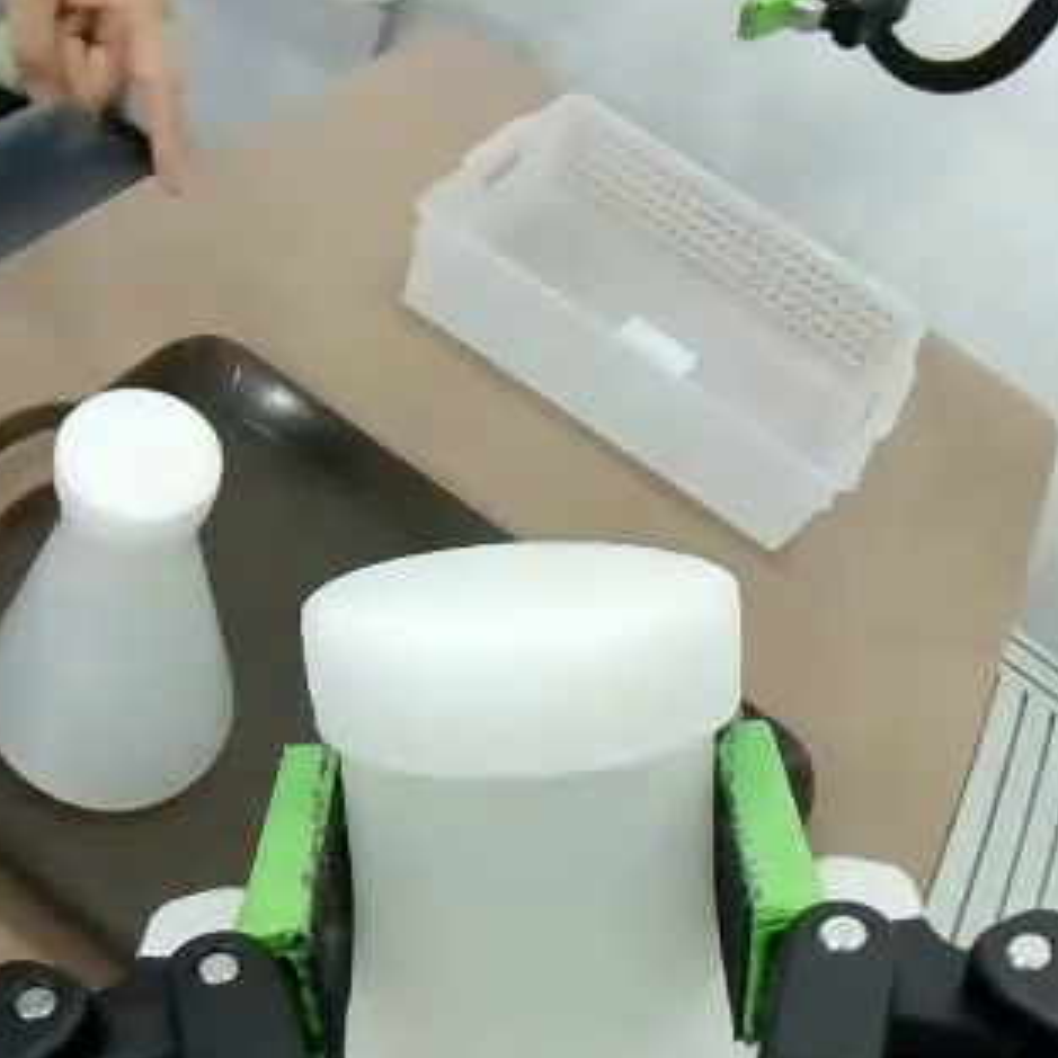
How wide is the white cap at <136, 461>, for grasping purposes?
Roughly 5.2 cm.

